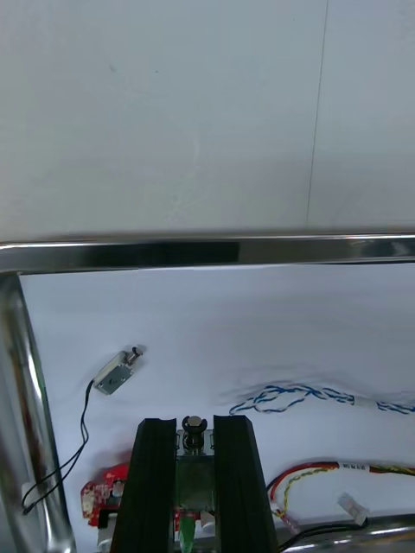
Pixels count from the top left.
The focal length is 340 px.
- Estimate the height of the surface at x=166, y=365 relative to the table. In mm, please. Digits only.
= 0
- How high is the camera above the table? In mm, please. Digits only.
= 161
